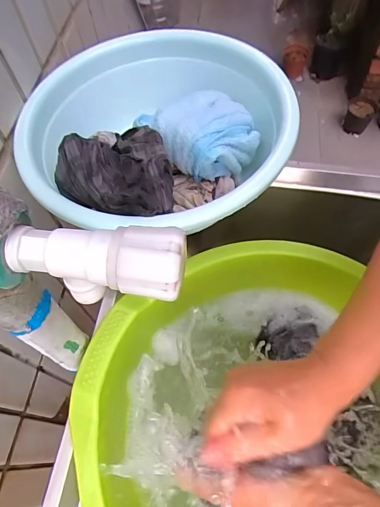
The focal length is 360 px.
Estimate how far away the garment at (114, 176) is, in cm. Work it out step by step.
Endpoints: (54, 172), (172, 172)
True span: about 12.4 cm
Span in the image = 172 - 54 = 118 px
Depth = focal length * true span / span in the image = 360 * 12.4 / 118 = 37.8 cm
